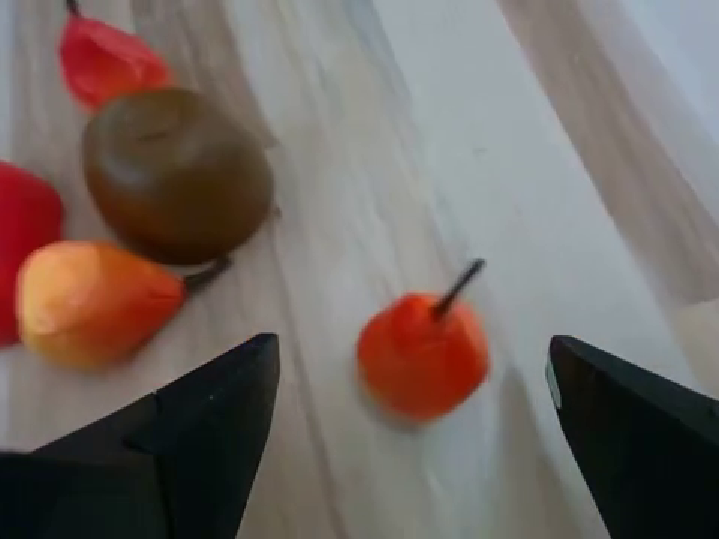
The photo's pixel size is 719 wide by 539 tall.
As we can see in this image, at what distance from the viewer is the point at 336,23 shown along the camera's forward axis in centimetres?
17.8

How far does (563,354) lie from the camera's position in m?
0.097

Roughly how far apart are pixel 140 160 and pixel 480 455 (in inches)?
4.43

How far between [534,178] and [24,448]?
6.29 inches

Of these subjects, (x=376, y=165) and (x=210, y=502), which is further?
(x=376, y=165)

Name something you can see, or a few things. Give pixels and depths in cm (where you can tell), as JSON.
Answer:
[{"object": "brown fruit", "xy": [174, 172], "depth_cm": 12.3}, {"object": "stem", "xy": [459, 289]}]

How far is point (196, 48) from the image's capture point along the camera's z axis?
0.175 meters

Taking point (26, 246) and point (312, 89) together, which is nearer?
point (26, 246)

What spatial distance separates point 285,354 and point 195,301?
0.031m

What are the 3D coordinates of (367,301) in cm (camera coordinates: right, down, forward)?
(0.2, 0.9, 13.6)

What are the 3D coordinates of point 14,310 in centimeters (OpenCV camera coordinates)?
(-9.1, 1.1, 12.8)

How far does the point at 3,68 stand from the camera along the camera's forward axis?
0.174m

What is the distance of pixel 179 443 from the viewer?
0.208 feet

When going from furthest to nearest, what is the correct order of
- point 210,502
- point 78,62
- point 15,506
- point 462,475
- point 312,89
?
point 312,89 → point 78,62 → point 462,475 → point 210,502 → point 15,506

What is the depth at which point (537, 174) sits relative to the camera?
15.0 cm

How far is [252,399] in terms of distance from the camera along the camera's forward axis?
0.089 m

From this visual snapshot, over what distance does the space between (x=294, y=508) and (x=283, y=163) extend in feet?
0.325

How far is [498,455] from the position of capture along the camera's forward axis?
11.9cm
